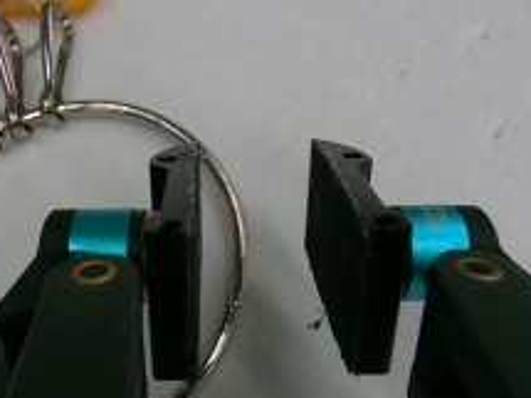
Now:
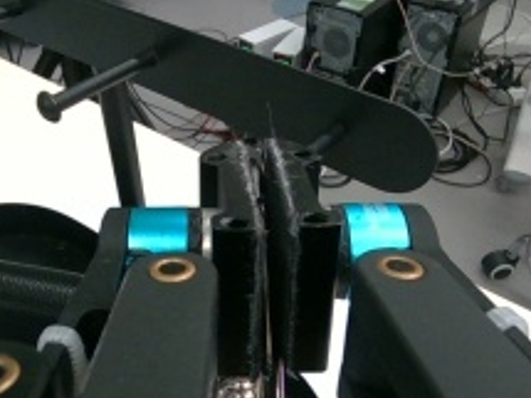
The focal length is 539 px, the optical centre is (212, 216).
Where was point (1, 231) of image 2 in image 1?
out of view
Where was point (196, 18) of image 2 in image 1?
out of view
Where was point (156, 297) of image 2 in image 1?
on the gripper
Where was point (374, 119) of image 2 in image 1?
moved
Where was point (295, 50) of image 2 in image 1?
out of view
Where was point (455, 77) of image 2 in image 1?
out of view
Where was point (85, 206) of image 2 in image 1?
out of view
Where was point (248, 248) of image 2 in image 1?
on the gripper
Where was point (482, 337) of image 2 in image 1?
on the gripper
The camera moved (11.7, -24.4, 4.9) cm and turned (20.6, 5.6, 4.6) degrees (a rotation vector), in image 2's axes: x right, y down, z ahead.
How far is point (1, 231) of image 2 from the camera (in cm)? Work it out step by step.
In image 1: out of view, so can't triangulate
Depth ~ 36.0 cm
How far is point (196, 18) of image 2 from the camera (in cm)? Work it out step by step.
In image 1: out of view, so can't triangulate
Depth ~ 216.6 cm
